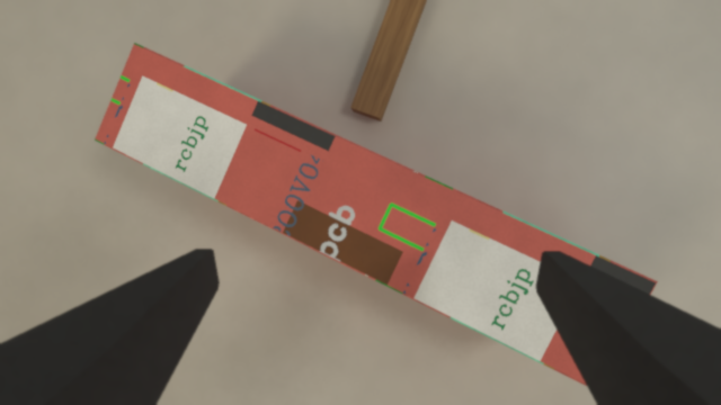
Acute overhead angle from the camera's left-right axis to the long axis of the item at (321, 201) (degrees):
25
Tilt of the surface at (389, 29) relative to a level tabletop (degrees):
0
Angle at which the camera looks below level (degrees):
82
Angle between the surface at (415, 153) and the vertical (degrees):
90
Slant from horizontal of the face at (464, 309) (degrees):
0
